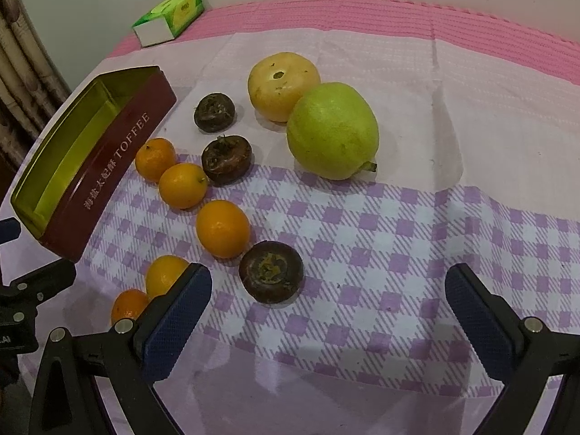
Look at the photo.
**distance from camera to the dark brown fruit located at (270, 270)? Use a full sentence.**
The camera depth at the dark brown fruit located at (270, 270) is 6.1in.

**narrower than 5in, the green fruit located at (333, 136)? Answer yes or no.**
yes

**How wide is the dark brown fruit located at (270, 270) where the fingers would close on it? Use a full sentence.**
The dark brown fruit located at (270, 270) has a width of 1.5in.

